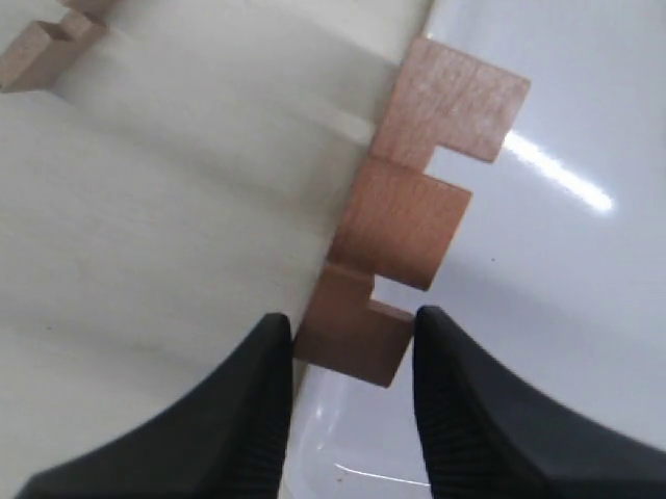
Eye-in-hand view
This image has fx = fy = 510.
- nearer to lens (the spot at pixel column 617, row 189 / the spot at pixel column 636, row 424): spot at pixel column 617, row 189
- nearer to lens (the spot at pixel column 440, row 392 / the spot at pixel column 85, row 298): spot at pixel column 440, row 392
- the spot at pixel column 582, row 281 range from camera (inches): 7
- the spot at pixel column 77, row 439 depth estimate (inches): 7
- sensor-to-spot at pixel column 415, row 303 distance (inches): 7
